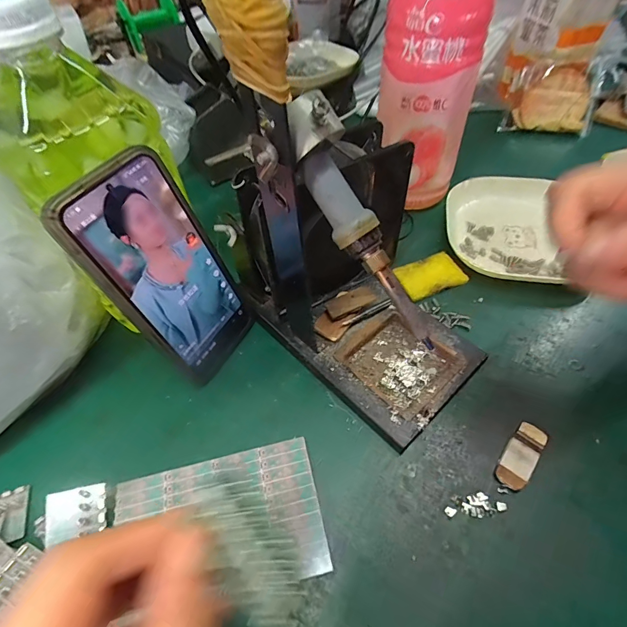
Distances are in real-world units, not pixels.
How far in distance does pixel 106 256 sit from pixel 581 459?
0.321m

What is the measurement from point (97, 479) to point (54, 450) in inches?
1.83

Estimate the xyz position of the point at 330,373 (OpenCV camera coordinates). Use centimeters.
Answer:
(1.3, 4.5, 28.6)

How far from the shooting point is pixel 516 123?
48.7 cm

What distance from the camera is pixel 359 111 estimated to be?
0.523m

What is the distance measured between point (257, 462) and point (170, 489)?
59 millimetres

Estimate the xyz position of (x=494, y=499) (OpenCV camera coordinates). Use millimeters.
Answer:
(113, 116, 237)

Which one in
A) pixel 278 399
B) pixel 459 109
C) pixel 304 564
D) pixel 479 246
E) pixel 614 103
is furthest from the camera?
pixel 614 103

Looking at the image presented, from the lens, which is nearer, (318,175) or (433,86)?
(318,175)

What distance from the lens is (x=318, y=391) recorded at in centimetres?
29.0

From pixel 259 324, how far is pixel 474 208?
0.832 ft

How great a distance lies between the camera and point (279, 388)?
0.969 ft

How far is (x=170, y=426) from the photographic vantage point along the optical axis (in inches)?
11.01

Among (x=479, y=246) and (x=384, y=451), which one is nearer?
(x=384, y=451)

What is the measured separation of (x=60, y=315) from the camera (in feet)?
0.865

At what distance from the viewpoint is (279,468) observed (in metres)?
0.255

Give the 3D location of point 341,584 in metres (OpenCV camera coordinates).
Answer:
(0.016, 0.154, 0.217)

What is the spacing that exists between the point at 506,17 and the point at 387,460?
606 mm

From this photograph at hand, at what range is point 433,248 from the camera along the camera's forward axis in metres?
0.387

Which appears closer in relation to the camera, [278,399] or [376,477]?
[376,477]

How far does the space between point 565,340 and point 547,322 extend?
19mm

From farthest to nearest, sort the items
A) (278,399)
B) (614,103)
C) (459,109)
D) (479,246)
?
1. (614,103)
2. (479,246)
3. (459,109)
4. (278,399)

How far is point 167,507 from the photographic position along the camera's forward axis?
244 mm
